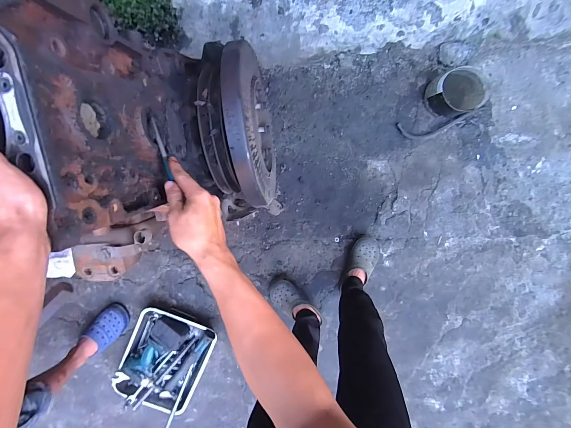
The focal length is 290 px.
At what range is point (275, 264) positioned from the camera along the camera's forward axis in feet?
3.621

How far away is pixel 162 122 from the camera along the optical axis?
0.447 meters

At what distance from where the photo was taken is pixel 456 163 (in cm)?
106.5

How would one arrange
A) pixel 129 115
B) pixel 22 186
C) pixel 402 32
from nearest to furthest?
pixel 22 186 < pixel 129 115 < pixel 402 32

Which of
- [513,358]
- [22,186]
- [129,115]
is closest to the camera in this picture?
[22,186]

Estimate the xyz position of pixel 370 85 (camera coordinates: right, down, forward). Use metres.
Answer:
(0.300, -0.451, 1.010)

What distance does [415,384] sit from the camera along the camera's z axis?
1.187 meters

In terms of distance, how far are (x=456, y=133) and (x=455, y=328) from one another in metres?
0.768

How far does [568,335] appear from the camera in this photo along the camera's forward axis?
1158mm

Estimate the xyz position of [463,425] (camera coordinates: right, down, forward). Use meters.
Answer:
(0.749, 0.891, 1.209)

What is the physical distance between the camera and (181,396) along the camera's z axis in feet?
3.574

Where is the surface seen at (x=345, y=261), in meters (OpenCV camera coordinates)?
(0.228, 0.179, 1.091)

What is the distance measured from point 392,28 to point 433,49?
17.5 cm

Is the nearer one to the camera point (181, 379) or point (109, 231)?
point (109, 231)

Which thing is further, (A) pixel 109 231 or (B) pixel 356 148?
(B) pixel 356 148

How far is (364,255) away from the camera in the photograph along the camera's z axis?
1.040 m

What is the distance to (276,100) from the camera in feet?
3.341

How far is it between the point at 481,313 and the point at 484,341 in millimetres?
122

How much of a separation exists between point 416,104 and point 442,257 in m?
0.587

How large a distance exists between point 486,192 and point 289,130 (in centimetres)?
78.0

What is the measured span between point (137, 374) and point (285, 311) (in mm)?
570

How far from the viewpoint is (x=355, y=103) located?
102.3cm

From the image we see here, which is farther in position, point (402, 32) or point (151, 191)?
point (402, 32)
